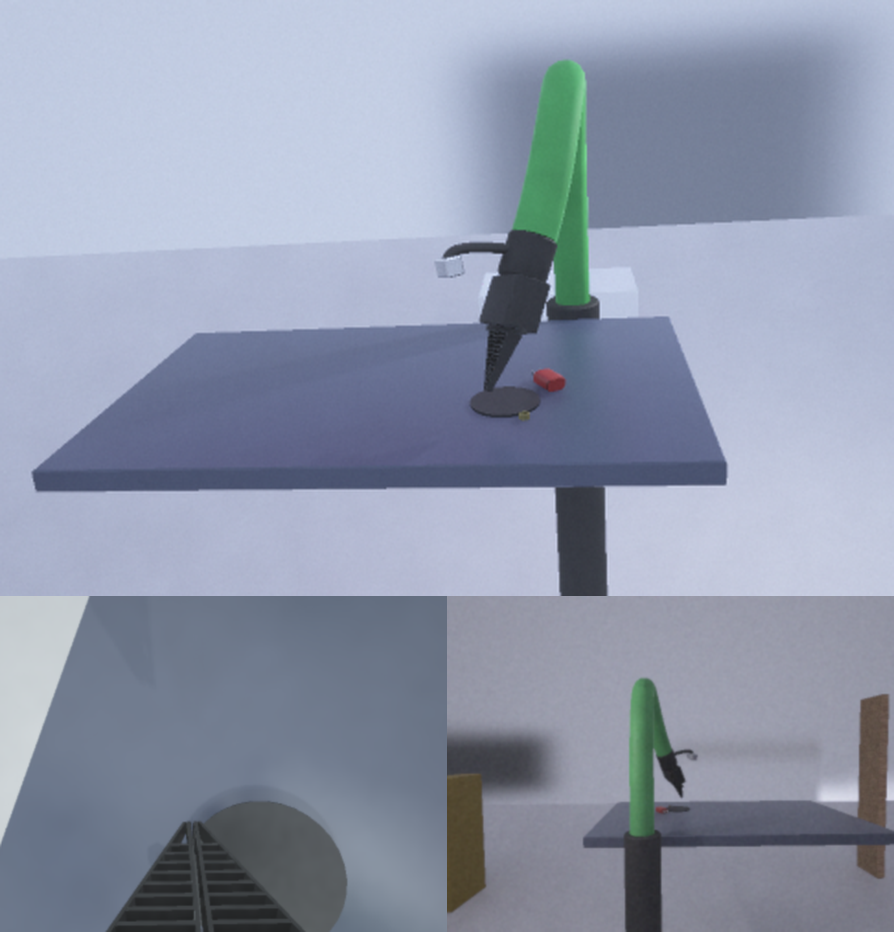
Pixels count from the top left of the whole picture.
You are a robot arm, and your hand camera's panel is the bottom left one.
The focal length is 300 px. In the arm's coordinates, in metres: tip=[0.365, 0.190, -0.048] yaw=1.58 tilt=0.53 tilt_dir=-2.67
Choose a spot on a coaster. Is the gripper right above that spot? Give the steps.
Coaster: pixel (286, 860)
Going straight down, the gripper lands at: (203, 817)
Gap right in the image: about 0.048 m
Gap up in the image: about -0.022 m
Image right, in the arm's axes = (cos(yaw), sin(yaw)) = (cos(1.58), sin(1.58)) = (-0.009, 1.000)
Image up, in the arm's axes = (-sin(yaw), cos(yaw)) = (-1.000, -0.009)
Move = gap right * image right + gap up * image up = 0.048 * (-0.009, 1.000) + (-0.022) * (-1.000, -0.009) = (0.022, 0.048) m
Target = tip + move = (0.365, 0.190) + (0.022, 0.048) = (0.387, 0.238) m
Distance to move = sqrt(0.022^2 + 0.048^2) = 0.053 m
Lined up (within 0.02 m)? 0.053 >= 0.02, so no
